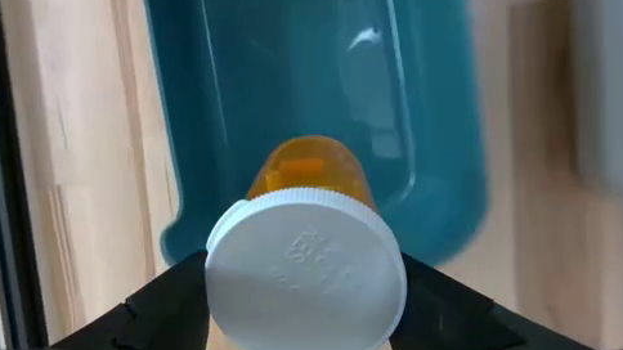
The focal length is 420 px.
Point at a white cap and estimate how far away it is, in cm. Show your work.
Position in the image: (305, 267)
Edge pixels: (206, 279), (404, 279)
Apparent size = 404 - 206 = 198 px
Actual size ≈ 4.2 cm
Distance from the camera = focal length · actual size / apparent size = 420 · 4.2 / 198 = 8.9 cm
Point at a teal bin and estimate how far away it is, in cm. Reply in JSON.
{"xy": [305, 48], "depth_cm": 24.2}
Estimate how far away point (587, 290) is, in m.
0.229
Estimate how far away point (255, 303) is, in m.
0.093
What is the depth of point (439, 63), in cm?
21.7
